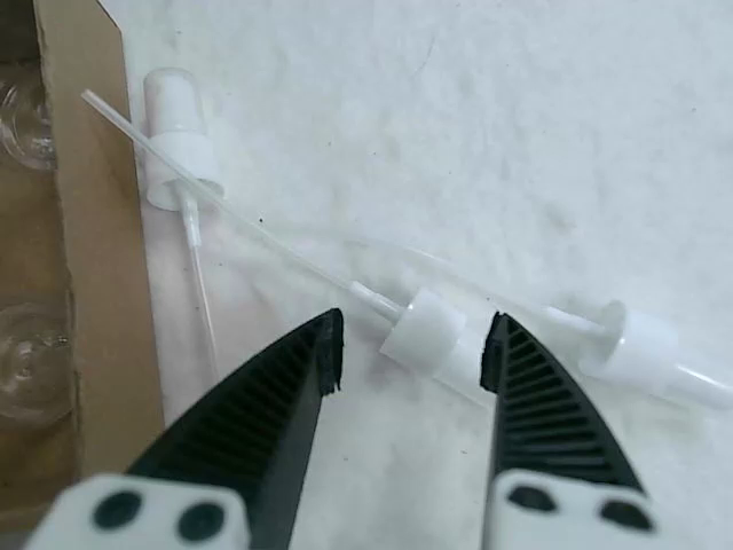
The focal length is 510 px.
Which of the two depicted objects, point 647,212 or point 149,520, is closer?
point 149,520

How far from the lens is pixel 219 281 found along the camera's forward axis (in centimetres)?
17.5

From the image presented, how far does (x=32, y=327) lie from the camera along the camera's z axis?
169 mm

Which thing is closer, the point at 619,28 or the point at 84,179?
the point at 84,179

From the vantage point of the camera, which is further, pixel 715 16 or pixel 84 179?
pixel 715 16

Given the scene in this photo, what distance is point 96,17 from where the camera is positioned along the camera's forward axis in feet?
0.555

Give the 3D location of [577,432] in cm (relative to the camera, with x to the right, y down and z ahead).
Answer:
(3.5, 2.8, 9.2)

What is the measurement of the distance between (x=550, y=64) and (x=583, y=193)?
0.163 feet

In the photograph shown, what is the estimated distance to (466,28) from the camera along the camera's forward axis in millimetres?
192

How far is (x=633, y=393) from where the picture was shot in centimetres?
16.2

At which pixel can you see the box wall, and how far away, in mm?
(97, 230), 142 mm

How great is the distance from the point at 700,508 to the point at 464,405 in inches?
2.97

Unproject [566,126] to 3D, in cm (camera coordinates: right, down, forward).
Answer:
(6.6, -5.2, 18.2)

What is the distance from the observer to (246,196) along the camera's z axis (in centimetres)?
18.1

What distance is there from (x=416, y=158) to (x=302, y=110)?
45mm

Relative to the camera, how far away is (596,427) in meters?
0.093

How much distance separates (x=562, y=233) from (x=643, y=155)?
4.0 cm

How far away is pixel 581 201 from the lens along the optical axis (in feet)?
0.578
